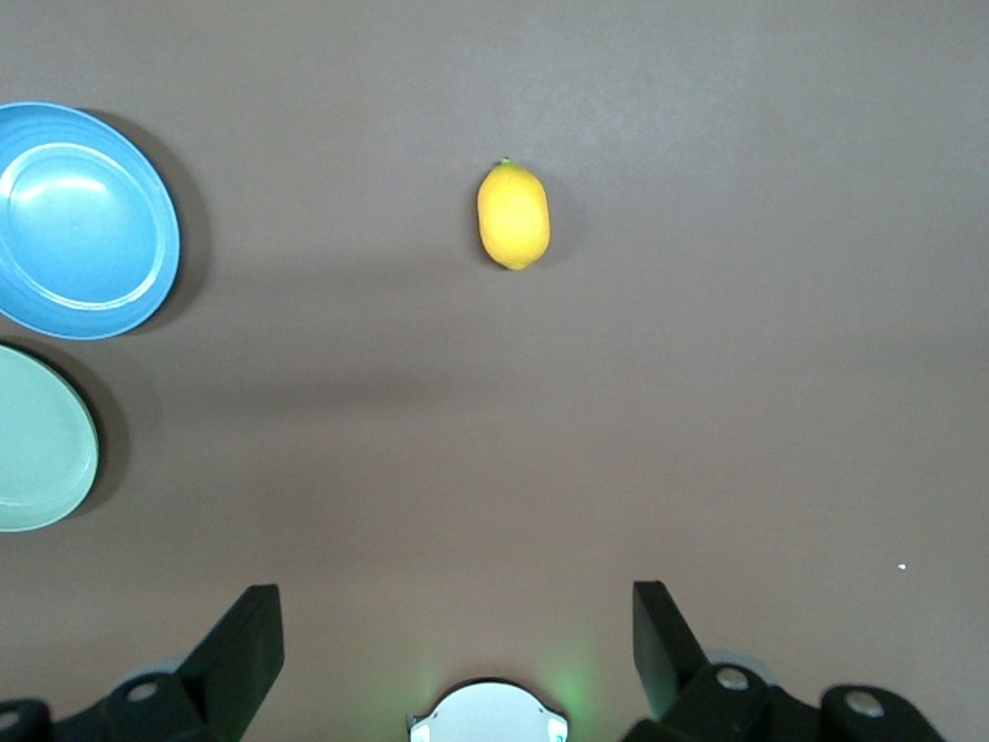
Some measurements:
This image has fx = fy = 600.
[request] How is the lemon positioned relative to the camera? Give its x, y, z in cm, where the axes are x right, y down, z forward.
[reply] (1.2, -13.3, 48.3)
